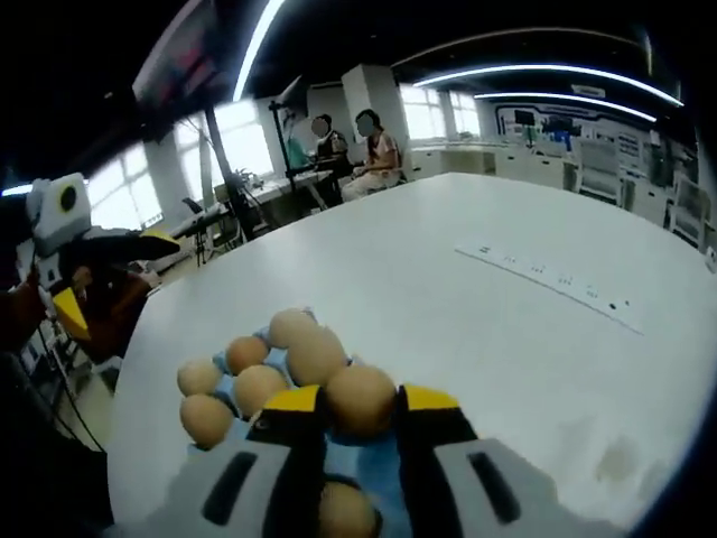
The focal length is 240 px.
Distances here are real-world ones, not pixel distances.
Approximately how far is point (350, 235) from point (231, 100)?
176.14 inches

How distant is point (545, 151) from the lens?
1.50m

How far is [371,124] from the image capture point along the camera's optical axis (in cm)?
175.4

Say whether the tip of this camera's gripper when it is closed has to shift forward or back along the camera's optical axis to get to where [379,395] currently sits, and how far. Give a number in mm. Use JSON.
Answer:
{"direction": "back", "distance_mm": 22}

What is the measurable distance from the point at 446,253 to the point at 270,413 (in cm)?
29.4

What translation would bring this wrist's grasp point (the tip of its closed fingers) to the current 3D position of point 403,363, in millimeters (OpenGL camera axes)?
(23, -14, -50)

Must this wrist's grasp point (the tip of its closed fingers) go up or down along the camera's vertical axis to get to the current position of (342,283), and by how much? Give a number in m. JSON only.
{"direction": "up", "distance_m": 0.048}

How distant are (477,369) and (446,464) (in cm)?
12.9

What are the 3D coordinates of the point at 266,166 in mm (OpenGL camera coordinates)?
(-1735, 2018, -3681)

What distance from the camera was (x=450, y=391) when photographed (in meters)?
0.14

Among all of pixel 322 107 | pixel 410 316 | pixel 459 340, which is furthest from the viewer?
pixel 322 107

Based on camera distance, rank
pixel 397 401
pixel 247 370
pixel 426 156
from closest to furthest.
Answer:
pixel 397 401
pixel 247 370
pixel 426 156

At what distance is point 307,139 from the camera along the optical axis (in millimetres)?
3807

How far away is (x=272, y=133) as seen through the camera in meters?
3.51

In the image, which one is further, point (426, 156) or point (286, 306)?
point (426, 156)

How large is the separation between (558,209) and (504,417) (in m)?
0.51

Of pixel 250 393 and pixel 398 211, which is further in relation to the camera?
pixel 398 211

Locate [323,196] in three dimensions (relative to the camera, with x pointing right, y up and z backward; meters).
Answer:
(-0.362, 0.762, -2.107)

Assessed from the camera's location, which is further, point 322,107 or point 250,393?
point 322,107

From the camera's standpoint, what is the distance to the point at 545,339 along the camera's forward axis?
15.4 cm

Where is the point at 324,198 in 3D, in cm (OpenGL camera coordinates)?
(-35.2, 74.3, -211.9)

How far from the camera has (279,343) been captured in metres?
0.17

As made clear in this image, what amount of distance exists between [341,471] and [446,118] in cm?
659.3

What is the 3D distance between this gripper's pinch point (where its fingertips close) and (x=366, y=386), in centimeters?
2.0

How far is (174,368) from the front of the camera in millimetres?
208

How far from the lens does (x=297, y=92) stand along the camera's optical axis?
1.19m

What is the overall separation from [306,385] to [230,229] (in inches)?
81.10
